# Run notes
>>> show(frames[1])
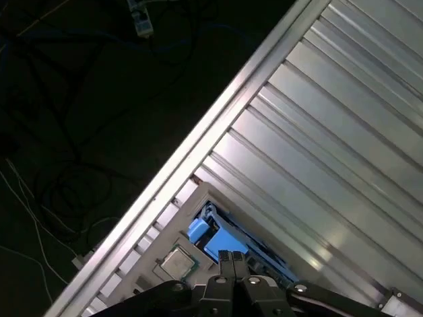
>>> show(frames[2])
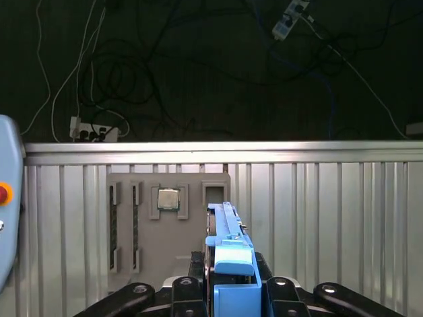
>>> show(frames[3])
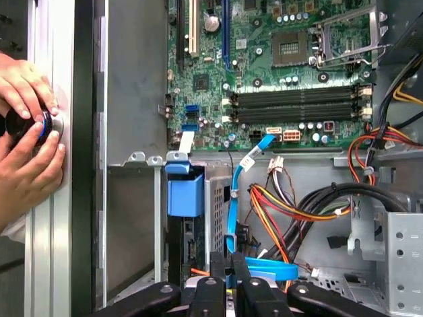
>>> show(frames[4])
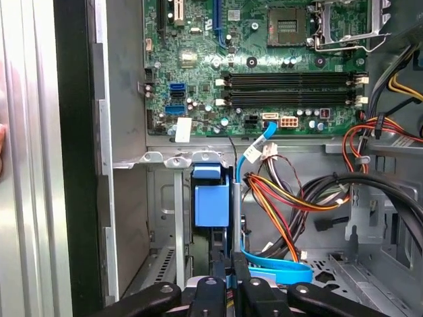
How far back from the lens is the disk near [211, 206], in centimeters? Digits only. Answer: 16.7
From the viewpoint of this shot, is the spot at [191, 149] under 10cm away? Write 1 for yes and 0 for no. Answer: 0
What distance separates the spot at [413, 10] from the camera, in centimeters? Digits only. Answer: 22.9
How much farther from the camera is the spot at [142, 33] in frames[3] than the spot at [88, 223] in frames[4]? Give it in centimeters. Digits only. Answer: 15.1
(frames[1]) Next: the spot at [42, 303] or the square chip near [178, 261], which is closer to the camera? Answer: square chip near [178, 261]
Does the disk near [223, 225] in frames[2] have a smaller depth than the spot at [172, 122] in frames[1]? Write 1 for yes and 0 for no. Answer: 1
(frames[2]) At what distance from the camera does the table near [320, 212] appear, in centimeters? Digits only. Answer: 46.3
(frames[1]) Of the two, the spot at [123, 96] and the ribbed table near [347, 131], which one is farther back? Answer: spot at [123, 96]
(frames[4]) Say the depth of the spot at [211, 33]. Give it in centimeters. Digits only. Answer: 29.3
